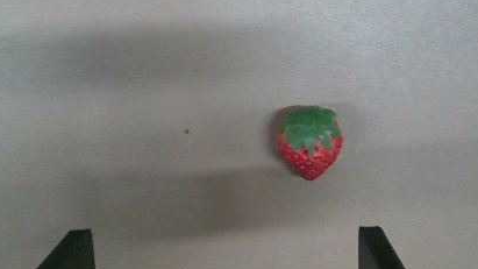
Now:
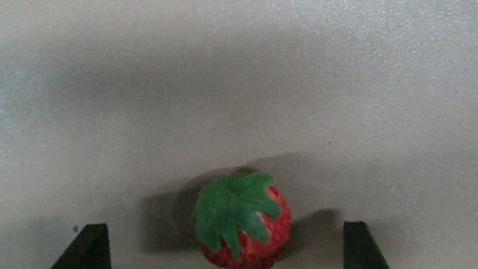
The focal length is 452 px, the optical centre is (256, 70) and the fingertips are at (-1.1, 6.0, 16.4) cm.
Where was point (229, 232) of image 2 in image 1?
[309, 140]
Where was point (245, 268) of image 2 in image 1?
[312, 168]
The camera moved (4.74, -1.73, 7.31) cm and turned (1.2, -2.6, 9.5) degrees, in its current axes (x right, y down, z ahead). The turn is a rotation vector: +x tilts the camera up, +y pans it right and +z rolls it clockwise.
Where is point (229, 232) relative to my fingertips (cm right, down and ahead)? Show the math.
In image 1: (309, 140)
Lens distortion: small
With the camera's turn undone = (309, 140) rotated by (-1.2, 2.6, -9.5) degrees = (342, 139)
Shift in x = 342 - 229 = 113 px
Pixels from centre = 342 - 256 = 86 px
Depth = (focal length * move right - pixels from centre * move ahead) / shift = (452 * 4.74 - 86 * 7.31) / 113 = (2142.48 - 628.66) / 113 = 1513.82 / 113 = 13.4 cm
Right of the camera = (x - centre x) * depth / focal length = (229 - 256) * 13.4 / 452 = -0.8 cm
Down from the camera = (y - centre y) * depth / focal length = (232 - 70) * 13.4 / 452 = 4.8 cm
Offset = (right, down, depth) - fingertips = (-0.8, 4.8, 13.4) - (-1.1, 6.0, 16.4) = (0.3, -1.2, -3.0) cm
Between the fingers? maybe
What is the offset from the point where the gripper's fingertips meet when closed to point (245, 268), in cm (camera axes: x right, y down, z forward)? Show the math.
In image 1: (312, 168)
Lens distortion: small
With the camera's turn undone = (312, 168) rotated by (-1.2, 2.6, -9.5) degrees = (350, 166)
Shift in x = 350 - 245 = 105 px
Pixels from centre = 350 - 256 = 94 px
Depth = (focal length * move right - pixels from centre * move ahead) / shift = (452 * 4.74 - 94 * 7.31) / 105 = (2142.48 - 687.14) / 105 = 1455.34 / 105 = 13.9 cm
Right of the camera = (x - centre x) * depth / focal length = (245 - 256) * 13.9 / 452 = -0.3 cm
Down from the camera = (y - centre y) * depth / focal length = (268 - 70) * 13.9 / 452 = 6.1 cm
Offset = (right, down, depth) - fingertips = (-0.3, 6.1, 13.9) - (-1.1, 6.0, 16.4) = (0.8, 0.1, -2.5) cm
Between the fingers? maybe
